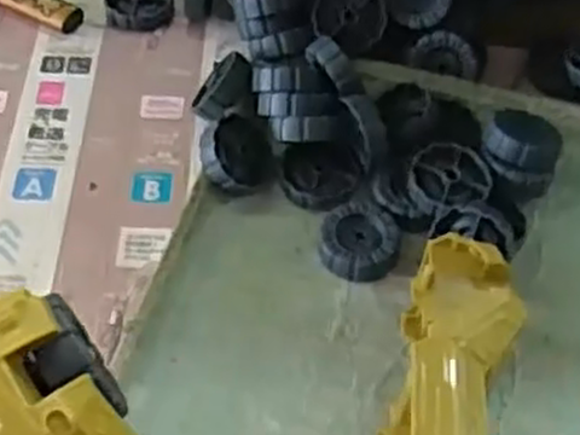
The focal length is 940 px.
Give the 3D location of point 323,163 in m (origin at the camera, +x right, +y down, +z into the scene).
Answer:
(0.017, -0.027, 0.470)

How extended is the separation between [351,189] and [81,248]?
135 millimetres

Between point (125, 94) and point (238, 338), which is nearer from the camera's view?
point (238, 338)

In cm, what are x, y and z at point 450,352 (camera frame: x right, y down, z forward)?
(6.2, 5.2, 35.9)

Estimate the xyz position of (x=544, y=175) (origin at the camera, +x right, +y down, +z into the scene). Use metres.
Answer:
(0.125, -0.021, 0.457)

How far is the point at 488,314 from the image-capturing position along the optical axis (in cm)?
37.1

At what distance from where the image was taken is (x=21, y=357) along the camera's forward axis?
0.22 m

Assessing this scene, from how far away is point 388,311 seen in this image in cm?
43.5

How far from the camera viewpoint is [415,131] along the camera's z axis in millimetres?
472

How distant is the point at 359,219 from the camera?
0.46 m

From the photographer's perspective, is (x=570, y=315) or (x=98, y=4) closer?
(x=570, y=315)

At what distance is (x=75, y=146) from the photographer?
19.70 inches

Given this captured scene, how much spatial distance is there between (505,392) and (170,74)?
10.08 inches

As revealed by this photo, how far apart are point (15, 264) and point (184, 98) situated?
0.426 feet

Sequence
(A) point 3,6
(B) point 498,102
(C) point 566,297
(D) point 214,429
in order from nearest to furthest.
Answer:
(D) point 214,429 < (C) point 566,297 < (B) point 498,102 < (A) point 3,6

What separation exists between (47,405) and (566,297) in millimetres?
288

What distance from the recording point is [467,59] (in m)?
0.50

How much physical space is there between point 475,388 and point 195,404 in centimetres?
12.2

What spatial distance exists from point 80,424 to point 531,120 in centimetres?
32.2

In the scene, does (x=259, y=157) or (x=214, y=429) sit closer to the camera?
(x=214, y=429)

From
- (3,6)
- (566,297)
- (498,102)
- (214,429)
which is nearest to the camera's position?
(214,429)

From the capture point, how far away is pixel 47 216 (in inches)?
18.70

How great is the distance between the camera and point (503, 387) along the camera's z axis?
1.351 ft
